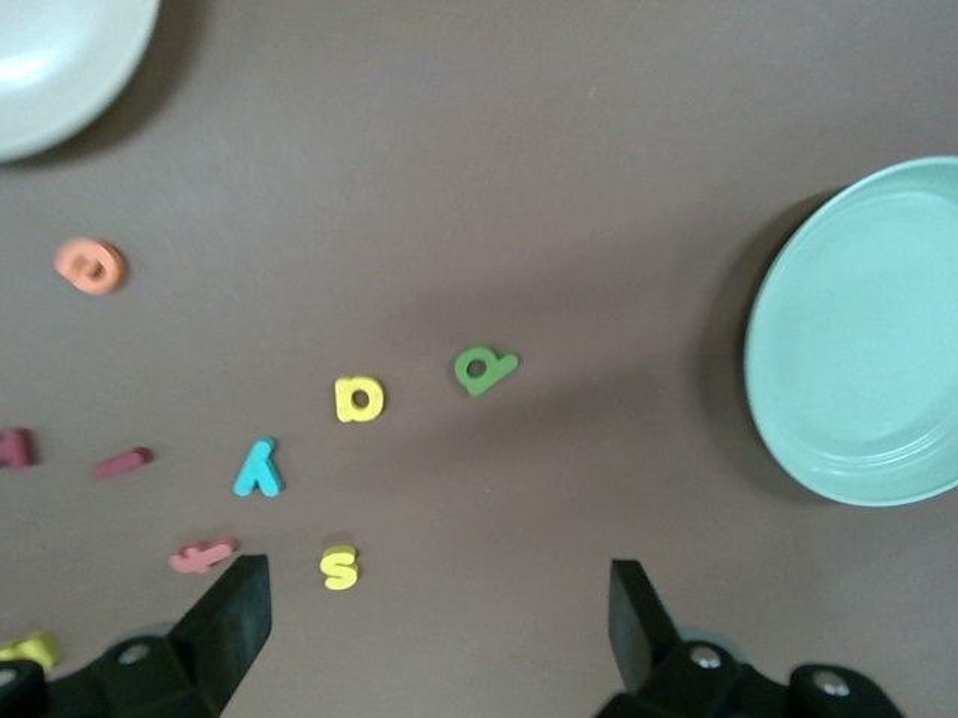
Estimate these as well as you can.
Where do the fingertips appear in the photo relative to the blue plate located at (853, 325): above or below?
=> below
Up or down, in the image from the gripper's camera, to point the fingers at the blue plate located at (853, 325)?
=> up
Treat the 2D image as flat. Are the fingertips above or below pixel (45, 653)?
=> above
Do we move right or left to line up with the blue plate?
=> right
